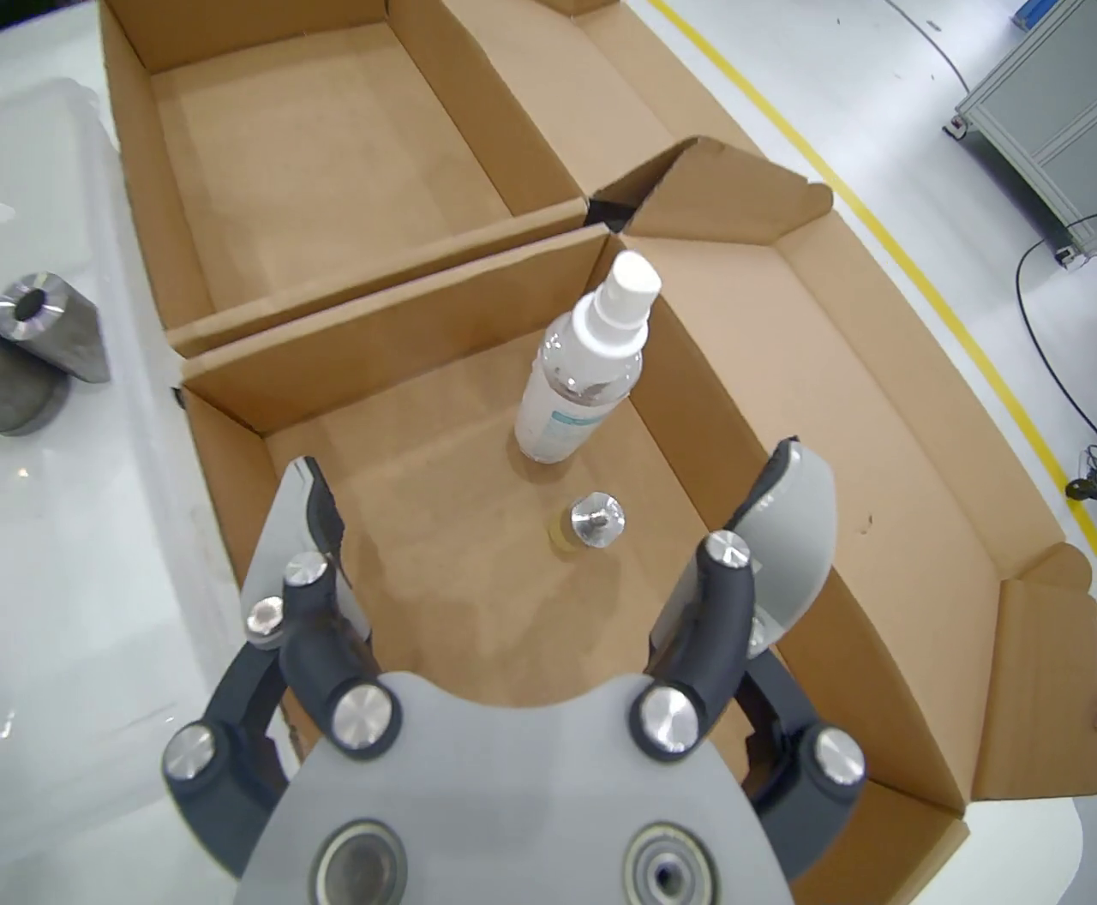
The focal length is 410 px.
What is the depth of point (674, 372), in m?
0.22
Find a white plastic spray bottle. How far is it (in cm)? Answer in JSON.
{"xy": [588, 362], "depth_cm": 13.9}
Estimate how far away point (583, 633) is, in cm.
21.3
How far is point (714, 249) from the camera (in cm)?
26.3
